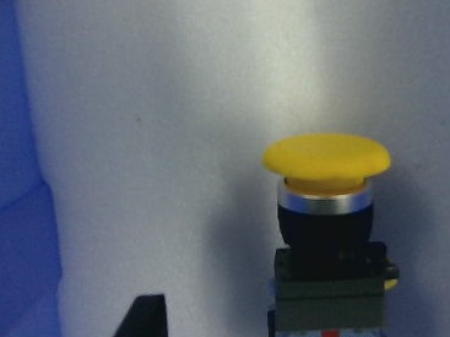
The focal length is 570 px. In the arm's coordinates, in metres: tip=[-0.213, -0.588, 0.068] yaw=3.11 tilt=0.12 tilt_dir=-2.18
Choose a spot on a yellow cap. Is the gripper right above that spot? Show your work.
Yellow cap: pixel (319, 162)
Spot straight below the gripper: (334, 297)
Offset right in the image ≈ -0.003 m
Offset up in the image ≈ 0.039 m
Image right, in the arm's axes = (cos(yaw), sin(yaw)) = (cos(3.11), sin(3.11)) = (-1.000, 0.032)
Image up, in the arm's axes = (-sin(yaw), cos(yaw)) = (-0.032, -1.000)
Move = offset right × image right + offset up × image up = -0.003 × (-1.000, 0.032) + 0.039 × (-0.032, -1.000) = (0.002, -0.039) m
Goal = tip + move = (-0.213, -0.588) + (0.002, -0.039) = (-0.211, -0.627) m
Length of the move = √(0.002² + (-0.039)²) = 0.039 m
Lined up (within 0.02 m)? 0.039 ≥ 0.02, so no
